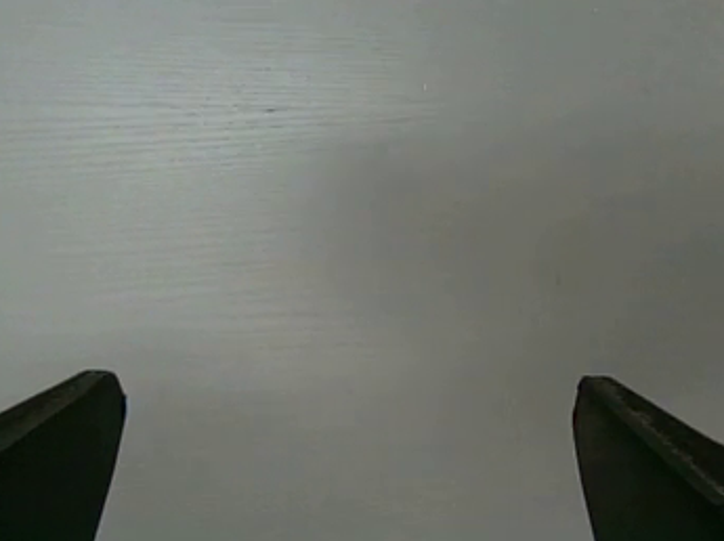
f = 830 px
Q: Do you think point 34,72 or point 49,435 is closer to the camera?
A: It's point 49,435.
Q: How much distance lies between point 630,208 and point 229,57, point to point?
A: Straight line: 22.5 cm.
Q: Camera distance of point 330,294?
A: 40.0 cm, roughly.
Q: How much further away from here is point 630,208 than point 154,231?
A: By about 6.5 cm.
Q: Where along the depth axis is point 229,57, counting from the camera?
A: The depth is 39.7 cm.
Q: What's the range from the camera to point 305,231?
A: 40.0 cm.
